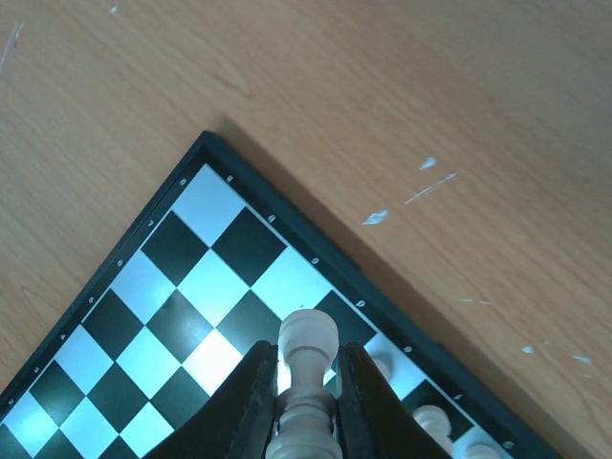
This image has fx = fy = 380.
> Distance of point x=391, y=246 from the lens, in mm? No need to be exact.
200
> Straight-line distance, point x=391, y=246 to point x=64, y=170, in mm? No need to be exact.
214
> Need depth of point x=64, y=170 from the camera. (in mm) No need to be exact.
244
